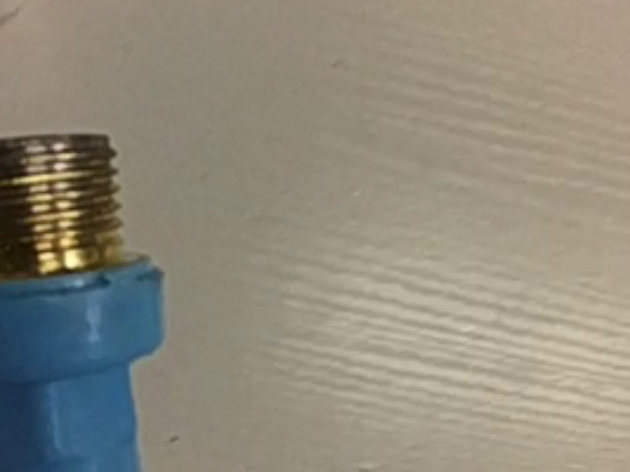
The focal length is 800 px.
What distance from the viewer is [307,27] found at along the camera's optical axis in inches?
9.28

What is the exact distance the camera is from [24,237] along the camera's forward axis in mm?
73

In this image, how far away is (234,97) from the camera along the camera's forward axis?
22.8 centimetres

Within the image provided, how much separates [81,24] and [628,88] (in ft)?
0.585

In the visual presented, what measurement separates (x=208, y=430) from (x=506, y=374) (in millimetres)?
89

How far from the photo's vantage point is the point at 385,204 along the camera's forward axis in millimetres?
233

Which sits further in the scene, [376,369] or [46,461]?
[376,369]

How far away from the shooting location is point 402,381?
22.6cm

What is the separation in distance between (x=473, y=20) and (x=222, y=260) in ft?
0.362

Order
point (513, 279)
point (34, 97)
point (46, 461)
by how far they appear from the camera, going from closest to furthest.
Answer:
point (46, 461) < point (34, 97) < point (513, 279)

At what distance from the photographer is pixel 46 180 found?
0.074m

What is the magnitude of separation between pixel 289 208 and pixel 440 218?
0.045 meters

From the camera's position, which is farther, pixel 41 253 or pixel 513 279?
pixel 513 279

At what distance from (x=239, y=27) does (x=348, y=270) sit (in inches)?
3.08

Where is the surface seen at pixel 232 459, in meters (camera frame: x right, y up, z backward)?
(-0.023, -0.061, -0.214)

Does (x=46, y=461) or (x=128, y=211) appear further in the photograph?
(x=128, y=211)

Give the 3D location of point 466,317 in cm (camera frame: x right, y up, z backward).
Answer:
(4.4, -2.4, -23.3)

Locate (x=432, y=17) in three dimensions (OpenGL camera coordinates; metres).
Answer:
(0.037, 0.069, -0.245)

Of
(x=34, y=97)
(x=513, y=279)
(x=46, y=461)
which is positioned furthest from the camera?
(x=513, y=279)

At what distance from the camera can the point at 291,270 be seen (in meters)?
0.225

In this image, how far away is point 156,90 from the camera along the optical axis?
22.4 cm

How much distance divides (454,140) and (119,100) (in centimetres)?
10.0

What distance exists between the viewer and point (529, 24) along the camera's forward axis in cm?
25.2
